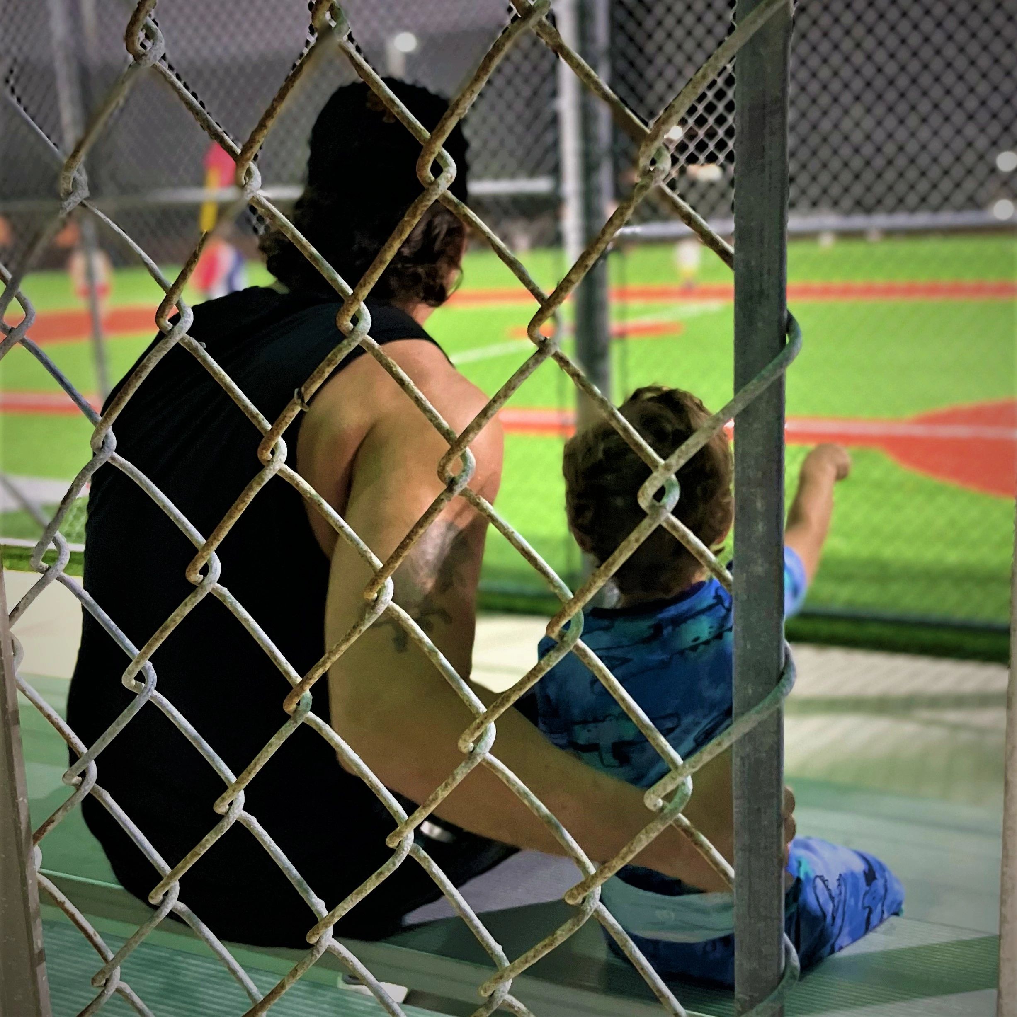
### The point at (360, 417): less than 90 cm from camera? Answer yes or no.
no

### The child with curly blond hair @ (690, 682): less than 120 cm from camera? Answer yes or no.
no

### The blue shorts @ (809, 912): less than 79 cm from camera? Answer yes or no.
no

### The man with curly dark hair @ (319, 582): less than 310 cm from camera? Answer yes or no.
yes

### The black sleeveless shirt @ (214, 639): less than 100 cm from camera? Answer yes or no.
no

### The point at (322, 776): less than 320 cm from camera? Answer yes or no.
yes

